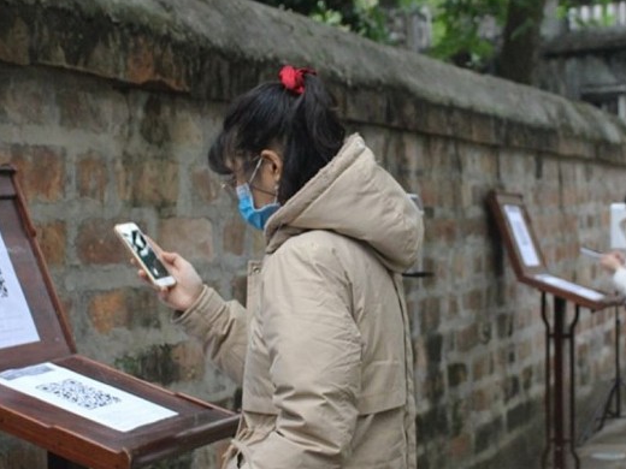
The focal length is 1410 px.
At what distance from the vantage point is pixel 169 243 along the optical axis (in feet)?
14.9

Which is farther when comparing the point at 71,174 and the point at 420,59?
the point at 420,59

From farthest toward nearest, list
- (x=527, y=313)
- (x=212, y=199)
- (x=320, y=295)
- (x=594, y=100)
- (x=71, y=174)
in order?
(x=594, y=100)
(x=527, y=313)
(x=212, y=199)
(x=71, y=174)
(x=320, y=295)

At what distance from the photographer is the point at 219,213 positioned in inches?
191

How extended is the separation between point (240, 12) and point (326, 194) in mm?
2517

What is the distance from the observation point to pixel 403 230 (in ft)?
9.44

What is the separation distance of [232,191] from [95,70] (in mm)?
1084

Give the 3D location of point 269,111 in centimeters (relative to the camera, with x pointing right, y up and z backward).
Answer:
(-9, 25, -289)

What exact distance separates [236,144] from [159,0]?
66.5 inches

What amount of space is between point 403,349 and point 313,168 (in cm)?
43

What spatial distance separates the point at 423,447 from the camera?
6507mm

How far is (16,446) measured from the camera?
361cm

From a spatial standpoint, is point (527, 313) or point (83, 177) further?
point (527, 313)

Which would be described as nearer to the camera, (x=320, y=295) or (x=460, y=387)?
(x=320, y=295)

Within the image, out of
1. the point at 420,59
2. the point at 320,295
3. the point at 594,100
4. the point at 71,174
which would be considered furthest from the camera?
the point at 594,100

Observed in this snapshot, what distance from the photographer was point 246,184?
2970 millimetres

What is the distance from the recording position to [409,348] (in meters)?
3.13

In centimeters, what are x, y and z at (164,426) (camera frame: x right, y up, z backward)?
(-31, -41, -298)

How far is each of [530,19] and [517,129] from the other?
4536mm

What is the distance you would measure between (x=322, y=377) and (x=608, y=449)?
689 cm

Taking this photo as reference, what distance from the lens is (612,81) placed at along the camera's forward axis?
63.6ft

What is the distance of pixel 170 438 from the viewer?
9.58 feet

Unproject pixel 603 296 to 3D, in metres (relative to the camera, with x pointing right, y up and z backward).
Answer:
(1.58, -0.34, -7.61)
